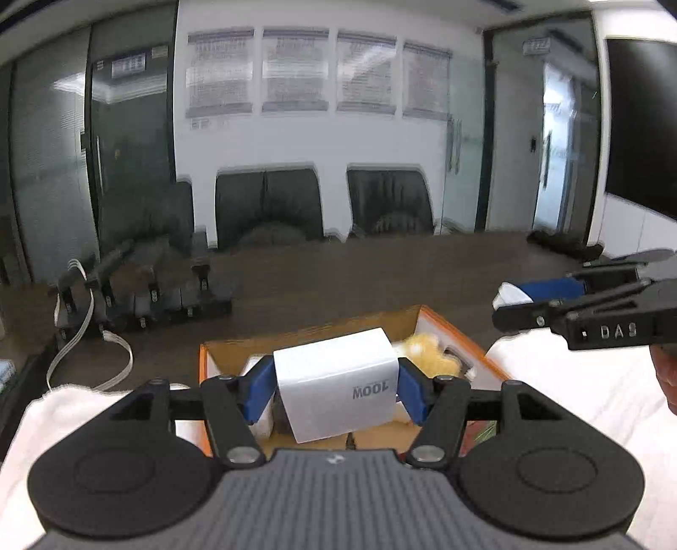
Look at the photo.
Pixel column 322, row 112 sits 2.47 m from the camera.
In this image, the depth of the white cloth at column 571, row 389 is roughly 0.36 m.
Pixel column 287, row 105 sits 2.38 m from the camera.
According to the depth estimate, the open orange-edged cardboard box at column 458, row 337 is 0.39 m from the camera.
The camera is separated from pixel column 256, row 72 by 2.18 m.
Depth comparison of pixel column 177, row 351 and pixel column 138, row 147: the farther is pixel column 138, row 147.
